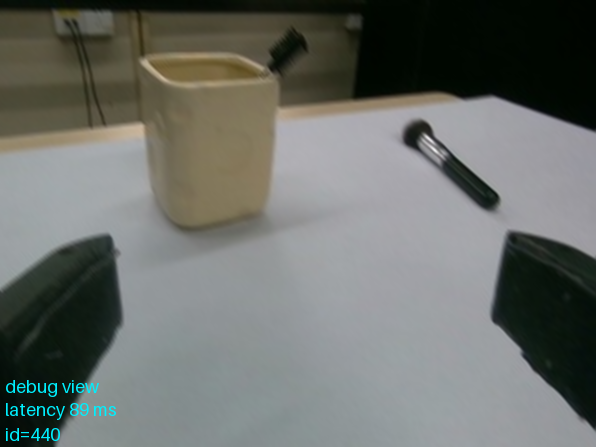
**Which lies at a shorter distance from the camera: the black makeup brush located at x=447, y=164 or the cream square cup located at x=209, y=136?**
cream square cup

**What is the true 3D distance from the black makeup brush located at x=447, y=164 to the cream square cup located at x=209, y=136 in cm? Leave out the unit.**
26.6

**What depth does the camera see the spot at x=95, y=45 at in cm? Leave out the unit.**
125.6

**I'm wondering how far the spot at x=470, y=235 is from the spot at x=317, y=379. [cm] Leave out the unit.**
19.6

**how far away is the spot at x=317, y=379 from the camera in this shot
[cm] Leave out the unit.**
20.4

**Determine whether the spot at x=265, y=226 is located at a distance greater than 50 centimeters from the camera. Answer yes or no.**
No

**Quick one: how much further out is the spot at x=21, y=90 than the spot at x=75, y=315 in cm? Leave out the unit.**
112.3

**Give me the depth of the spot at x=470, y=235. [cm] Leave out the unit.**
33.6

